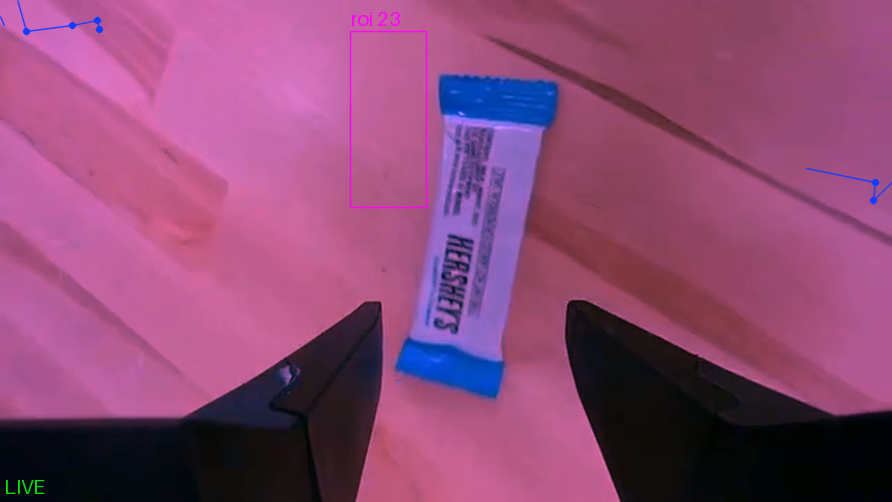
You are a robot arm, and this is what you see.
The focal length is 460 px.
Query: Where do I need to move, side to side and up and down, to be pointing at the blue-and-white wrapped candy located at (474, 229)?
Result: left by 0.1 cm and up by 1.3 cm
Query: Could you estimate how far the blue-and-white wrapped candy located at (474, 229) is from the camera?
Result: 13.6 cm
